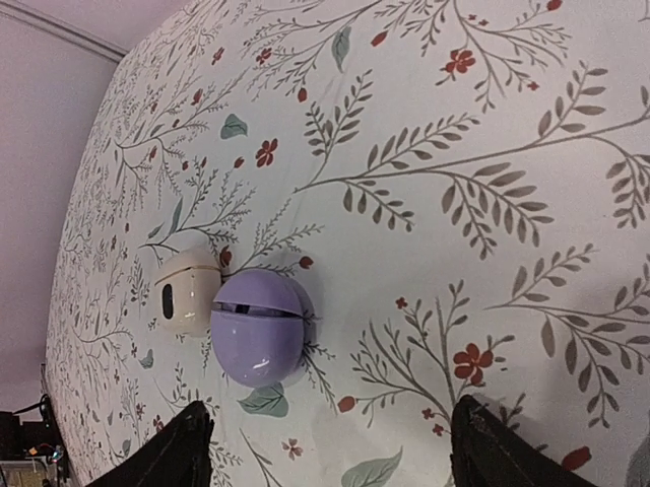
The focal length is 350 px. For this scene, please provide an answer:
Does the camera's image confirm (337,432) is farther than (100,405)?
No

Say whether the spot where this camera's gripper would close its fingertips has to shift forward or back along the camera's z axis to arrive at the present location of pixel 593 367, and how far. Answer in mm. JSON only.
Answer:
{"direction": "back", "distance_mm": 18}

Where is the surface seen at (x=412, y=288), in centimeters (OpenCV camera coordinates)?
(3.0, 1.6, 11.6)

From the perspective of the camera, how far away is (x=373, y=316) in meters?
0.124

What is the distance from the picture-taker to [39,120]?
51.4 centimetres

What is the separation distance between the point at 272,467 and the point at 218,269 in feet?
0.337

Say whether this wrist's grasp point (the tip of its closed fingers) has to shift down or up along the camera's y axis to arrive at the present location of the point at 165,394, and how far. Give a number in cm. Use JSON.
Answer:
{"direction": "down", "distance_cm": 5.1}

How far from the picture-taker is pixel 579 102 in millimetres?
89

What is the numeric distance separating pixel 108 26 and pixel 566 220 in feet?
2.462

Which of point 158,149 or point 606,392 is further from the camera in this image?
point 158,149

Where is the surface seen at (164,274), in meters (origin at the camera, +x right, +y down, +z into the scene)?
(-0.090, 0.018, 0.177)

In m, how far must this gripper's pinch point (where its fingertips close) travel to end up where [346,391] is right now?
0.031

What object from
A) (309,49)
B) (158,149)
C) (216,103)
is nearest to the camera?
(309,49)

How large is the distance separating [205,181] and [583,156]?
204 mm

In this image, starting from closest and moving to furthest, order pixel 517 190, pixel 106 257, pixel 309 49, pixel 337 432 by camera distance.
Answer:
pixel 517 190, pixel 337 432, pixel 309 49, pixel 106 257

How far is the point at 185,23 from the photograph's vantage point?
34.3cm

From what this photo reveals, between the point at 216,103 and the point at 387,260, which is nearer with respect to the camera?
the point at 387,260

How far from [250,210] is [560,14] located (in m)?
0.173

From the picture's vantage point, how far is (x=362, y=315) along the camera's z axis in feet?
0.415

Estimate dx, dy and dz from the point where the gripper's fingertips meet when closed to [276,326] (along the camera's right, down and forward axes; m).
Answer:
(-0.020, -0.021, 0.033)

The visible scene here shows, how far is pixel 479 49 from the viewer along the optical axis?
0.115 metres

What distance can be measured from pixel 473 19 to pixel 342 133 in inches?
3.13

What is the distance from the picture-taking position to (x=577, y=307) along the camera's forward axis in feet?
0.269

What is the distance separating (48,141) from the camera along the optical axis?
0.541 metres

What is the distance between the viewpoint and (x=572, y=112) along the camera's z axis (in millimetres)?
91

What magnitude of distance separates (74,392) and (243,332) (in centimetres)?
42.5

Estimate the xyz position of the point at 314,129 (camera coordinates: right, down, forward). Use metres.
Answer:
(-0.006, -0.054, 0.161)
